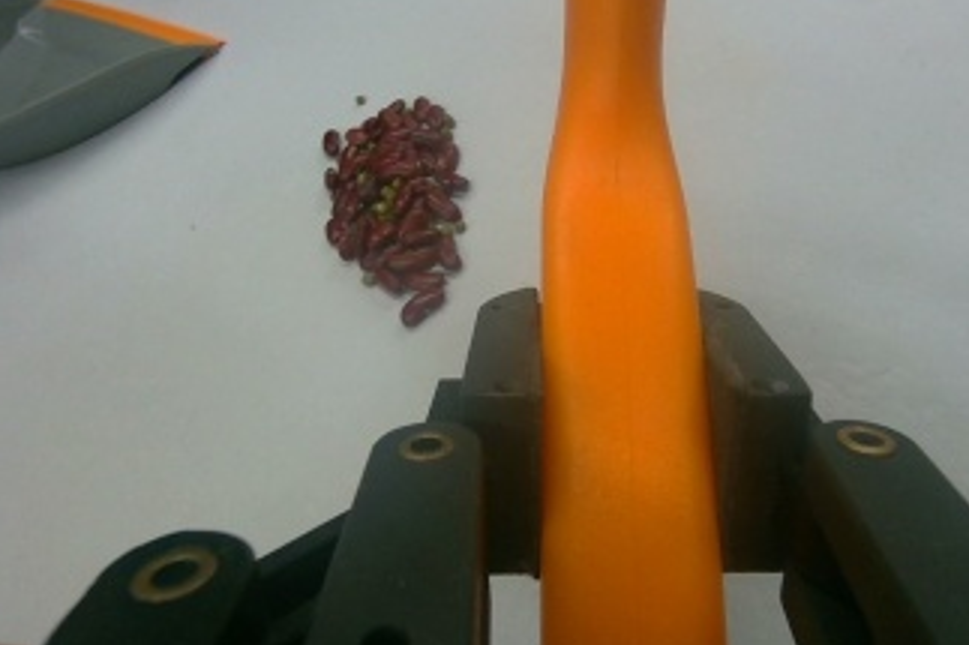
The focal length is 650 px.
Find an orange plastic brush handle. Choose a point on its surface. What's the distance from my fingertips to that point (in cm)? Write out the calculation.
Where the fingertips would meet: at (611, 388), depth ≈ 11.2 cm
Orange plastic brush handle: at (634, 595), depth ≈ 7.1 cm
Forward = object depth - fingertip depth = 7.1 - 11.2 = -4.1 cm
Right of the fingertips ≈ -0.1 cm
Down from the fingertips ≈ 2.0 cm
Straight-line distance = √(forward² + right² + down²) = √((-4.1)² + (-0.1)² + 2.0²) = 4.6 cm
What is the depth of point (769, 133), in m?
0.235
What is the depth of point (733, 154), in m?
0.233
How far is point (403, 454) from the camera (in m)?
0.071
